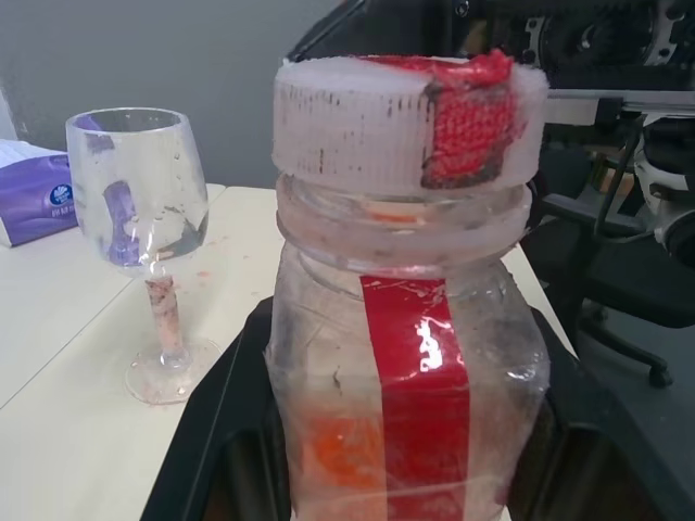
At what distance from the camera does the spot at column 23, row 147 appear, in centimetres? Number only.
50.7
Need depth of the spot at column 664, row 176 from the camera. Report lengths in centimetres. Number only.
26.1
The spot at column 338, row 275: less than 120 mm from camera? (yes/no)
yes
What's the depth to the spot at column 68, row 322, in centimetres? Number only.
34.6
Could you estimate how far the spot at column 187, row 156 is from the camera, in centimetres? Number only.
22.0
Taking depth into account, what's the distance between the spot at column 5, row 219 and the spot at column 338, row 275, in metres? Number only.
0.514
